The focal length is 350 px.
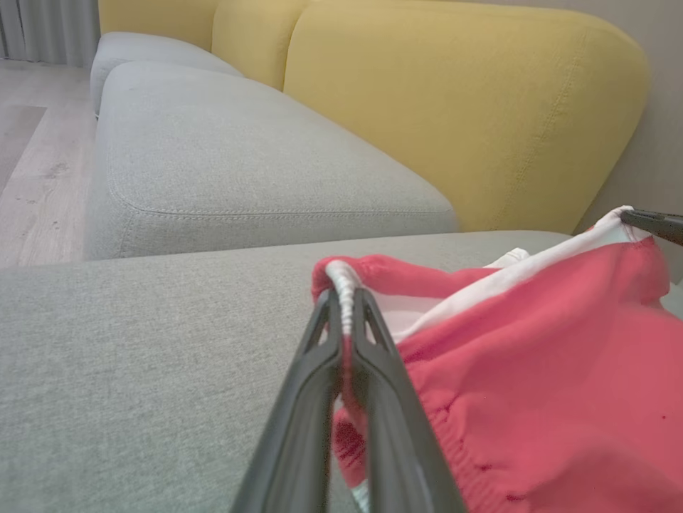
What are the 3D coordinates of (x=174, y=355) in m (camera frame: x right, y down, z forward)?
(-0.079, 0.047, 0.163)

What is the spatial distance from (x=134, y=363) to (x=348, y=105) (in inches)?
38.67

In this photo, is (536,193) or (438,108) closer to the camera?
(536,193)

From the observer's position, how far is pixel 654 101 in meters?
0.669

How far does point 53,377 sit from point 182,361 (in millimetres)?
50

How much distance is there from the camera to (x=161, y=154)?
1.515ft

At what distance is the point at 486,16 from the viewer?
26.07 inches

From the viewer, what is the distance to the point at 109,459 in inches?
4.59

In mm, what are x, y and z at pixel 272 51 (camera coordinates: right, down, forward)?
(-275, -820, 1418)

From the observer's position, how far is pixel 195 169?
0.443 m

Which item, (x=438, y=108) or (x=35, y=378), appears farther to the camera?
(x=438, y=108)

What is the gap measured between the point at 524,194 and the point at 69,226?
1069 millimetres

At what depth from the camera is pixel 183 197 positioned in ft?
1.314

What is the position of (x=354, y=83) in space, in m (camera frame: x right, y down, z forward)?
(0.037, -0.478, 0.981)

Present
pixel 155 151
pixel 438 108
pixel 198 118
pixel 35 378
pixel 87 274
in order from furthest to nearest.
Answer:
pixel 438 108 > pixel 198 118 > pixel 155 151 > pixel 87 274 > pixel 35 378

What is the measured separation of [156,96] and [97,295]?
664mm

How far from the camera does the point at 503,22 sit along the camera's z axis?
24.71 inches

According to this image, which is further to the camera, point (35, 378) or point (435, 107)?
point (435, 107)

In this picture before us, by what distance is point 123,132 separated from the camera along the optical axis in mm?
536

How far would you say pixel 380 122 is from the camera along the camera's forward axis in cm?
88.2

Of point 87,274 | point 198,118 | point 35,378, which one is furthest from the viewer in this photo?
point 198,118

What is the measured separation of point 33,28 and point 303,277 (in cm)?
342.4
